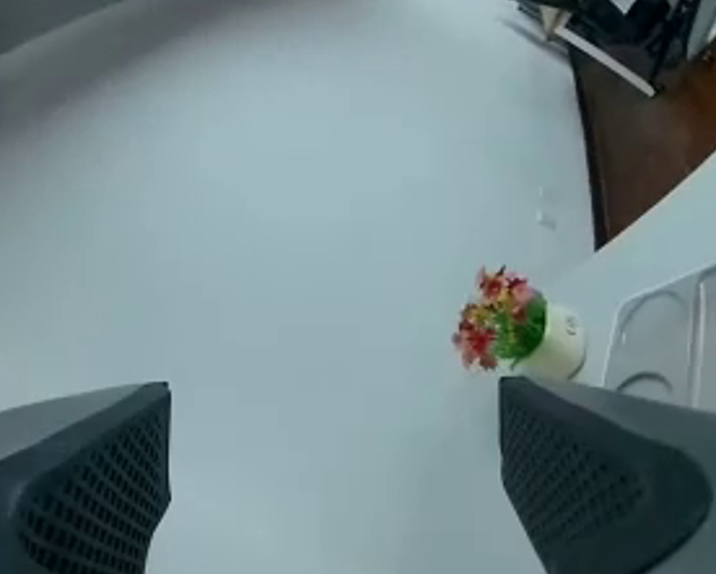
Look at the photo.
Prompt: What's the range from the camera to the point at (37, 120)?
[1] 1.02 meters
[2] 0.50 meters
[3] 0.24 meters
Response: [1] 1.02 meters

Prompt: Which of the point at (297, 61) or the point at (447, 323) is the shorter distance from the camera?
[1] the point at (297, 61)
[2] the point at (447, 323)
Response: [2] the point at (447, 323)

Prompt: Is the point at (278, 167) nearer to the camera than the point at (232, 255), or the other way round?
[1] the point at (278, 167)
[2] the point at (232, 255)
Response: [2] the point at (232, 255)

